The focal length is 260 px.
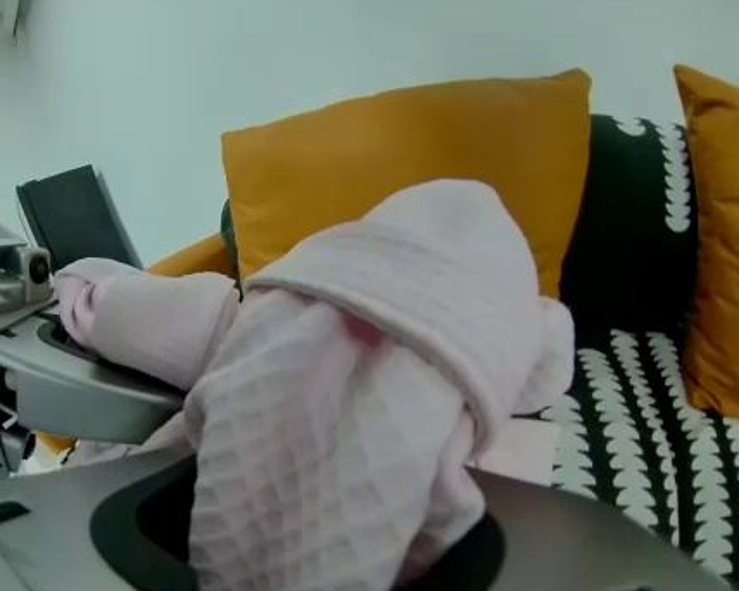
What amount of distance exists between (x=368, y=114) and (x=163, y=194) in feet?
2.595

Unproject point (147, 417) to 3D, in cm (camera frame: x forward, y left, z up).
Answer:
(9.0, 10.5, -6.1)

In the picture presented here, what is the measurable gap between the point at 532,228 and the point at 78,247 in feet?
4.742

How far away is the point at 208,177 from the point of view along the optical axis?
1.889 ft

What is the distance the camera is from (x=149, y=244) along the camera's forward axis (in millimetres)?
835

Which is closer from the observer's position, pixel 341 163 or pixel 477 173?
pixel 477 173

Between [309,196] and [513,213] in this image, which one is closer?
[513,213]

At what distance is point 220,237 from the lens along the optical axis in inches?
20.15

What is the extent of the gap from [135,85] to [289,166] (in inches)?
31.51

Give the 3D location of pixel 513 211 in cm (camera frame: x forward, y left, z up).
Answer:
(22.8, -13.2, 7.4)

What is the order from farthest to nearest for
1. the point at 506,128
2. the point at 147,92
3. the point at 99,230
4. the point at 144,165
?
the point at 99,230 → the point at 144,165 → the point at 147,92 → the point at 506,128

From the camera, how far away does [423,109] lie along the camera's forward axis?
0.788 ft

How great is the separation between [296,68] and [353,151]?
0.314m

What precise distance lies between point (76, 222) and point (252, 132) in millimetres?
1104

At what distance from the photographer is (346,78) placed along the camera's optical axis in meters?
0.382

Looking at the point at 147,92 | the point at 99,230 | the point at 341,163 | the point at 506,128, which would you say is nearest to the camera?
the point at 506,128

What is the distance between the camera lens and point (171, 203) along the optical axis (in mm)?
665

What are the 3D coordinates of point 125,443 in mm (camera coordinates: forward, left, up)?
(81, 117, -75)

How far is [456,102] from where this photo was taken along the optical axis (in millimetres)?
228

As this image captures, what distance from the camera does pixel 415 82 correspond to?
355 millimetres

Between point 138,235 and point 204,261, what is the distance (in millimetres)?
780

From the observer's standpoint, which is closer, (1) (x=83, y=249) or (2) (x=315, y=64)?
(2) (x=315, y=64)

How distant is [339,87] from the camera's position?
15.44 inches
